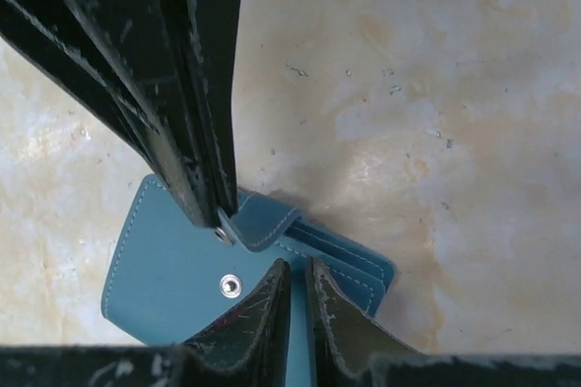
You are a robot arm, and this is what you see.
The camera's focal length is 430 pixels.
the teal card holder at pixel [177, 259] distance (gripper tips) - 0.049 metres
